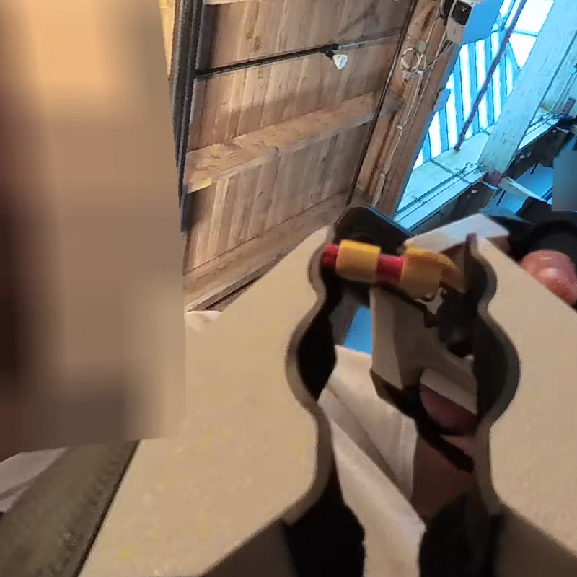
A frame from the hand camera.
When pixel (425, 281) and pixel (456, 531) are compared by distance to the camera, the closer is pixel (425, 281).
In this photo, of pixel (356, 24) and pixel (461, 241), the one closer to the camera is pixel (461, 241).
Looking through the camera, pixel (348, 469) is about 40 cm away.
